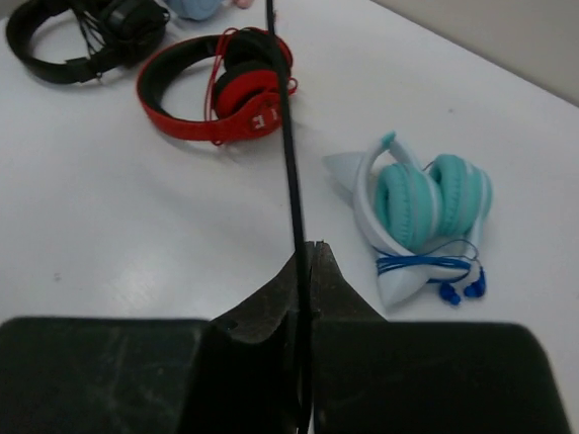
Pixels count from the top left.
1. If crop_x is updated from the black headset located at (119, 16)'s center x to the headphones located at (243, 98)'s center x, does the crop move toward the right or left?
right
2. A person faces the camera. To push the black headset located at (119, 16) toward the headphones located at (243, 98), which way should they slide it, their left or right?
left
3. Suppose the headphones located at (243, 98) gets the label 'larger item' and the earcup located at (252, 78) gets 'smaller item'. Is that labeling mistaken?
no
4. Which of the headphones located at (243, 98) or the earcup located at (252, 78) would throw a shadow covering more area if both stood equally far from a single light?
the headphones
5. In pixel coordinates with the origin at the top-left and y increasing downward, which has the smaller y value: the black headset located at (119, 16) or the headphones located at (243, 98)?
the black headset
